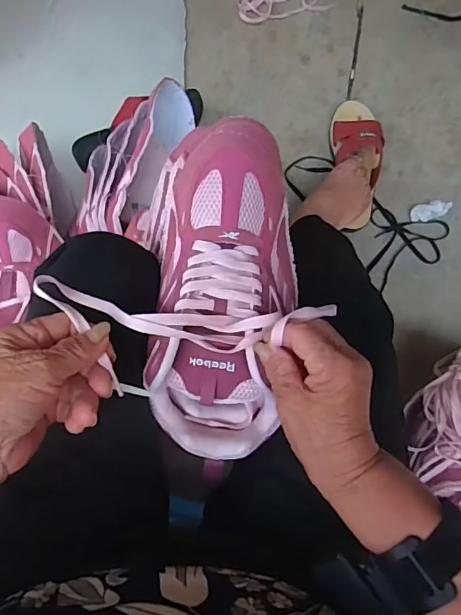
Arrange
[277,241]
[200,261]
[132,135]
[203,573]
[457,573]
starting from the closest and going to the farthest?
[457,573] → [203,573] → [200,261] → [277,241] → [132,135]

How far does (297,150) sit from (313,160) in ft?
0.112

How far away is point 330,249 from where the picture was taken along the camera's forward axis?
0.565m

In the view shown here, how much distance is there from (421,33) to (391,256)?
41.8cm

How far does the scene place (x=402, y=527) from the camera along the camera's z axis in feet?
0.917

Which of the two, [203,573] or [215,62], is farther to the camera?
[215,62]

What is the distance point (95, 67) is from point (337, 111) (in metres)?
0.427

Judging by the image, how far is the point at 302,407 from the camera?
309mm

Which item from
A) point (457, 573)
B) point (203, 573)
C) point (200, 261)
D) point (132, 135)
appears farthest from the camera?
point (132, 135)

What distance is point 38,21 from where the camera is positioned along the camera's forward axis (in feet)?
2.531

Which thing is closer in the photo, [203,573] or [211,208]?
[203,573]

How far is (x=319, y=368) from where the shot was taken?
0.307 meters

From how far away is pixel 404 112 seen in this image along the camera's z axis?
0.841 metres

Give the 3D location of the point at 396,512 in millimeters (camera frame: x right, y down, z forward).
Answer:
(97, 119, 282)

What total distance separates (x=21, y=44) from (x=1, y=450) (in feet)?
2.493

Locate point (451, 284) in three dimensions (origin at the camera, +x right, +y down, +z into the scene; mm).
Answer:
(374, -40, 811)

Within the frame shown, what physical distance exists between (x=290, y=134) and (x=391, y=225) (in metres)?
0.236

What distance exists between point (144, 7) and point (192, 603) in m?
0.858

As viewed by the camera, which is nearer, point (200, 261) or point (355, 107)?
point (200, 261)

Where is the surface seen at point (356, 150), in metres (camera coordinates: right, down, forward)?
(0.213, -0.266, 0.804)

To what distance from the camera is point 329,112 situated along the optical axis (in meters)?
0.836

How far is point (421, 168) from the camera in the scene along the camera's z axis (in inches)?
32.98

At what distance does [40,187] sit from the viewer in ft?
2.154
